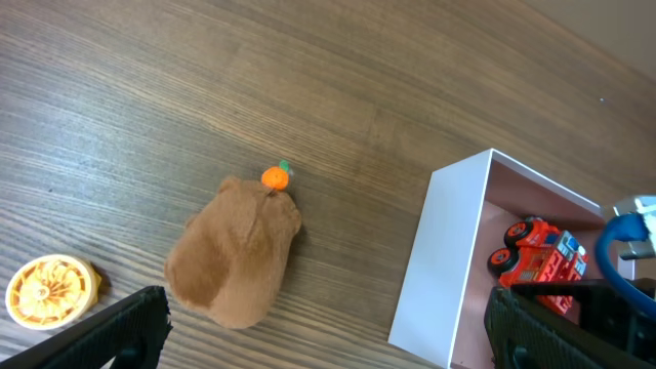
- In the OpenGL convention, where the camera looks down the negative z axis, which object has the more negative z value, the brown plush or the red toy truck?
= the red toy truck
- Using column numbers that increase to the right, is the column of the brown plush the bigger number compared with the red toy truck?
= no
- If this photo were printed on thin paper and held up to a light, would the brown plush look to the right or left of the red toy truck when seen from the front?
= left
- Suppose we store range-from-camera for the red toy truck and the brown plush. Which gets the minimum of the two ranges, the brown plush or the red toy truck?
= the brown plush
